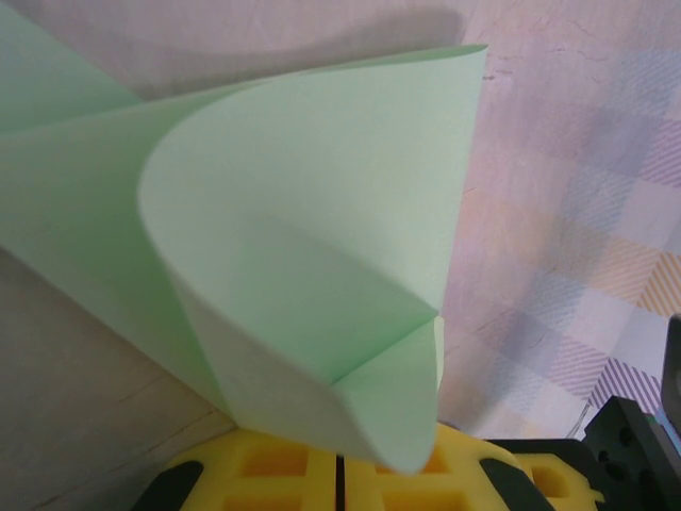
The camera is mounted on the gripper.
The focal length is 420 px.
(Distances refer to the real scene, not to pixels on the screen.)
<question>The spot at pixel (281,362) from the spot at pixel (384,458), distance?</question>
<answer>Straight-line distance, the spot at pixel (281,362) to the spot at pixel (384,458): 2.4 cm.</answer>
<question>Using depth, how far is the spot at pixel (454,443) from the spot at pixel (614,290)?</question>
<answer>The actual distance between the spot at pixel (454,443) and the spot at pixel (614,290) is close to 35.8 cm.</answer>
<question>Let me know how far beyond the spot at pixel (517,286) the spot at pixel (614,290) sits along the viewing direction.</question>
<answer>Seen from the camera, the spot at pixel (614,290) lies further off than the spot at pixel (517,286) by about 19.3 cm.</answer>
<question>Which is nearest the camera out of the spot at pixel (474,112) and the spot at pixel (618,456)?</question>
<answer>When the spot at pixel (474,112) and the spot at pixel (618,456) are compared by distance to the camera, the closer is the spot at pixel (474,112).</answer>
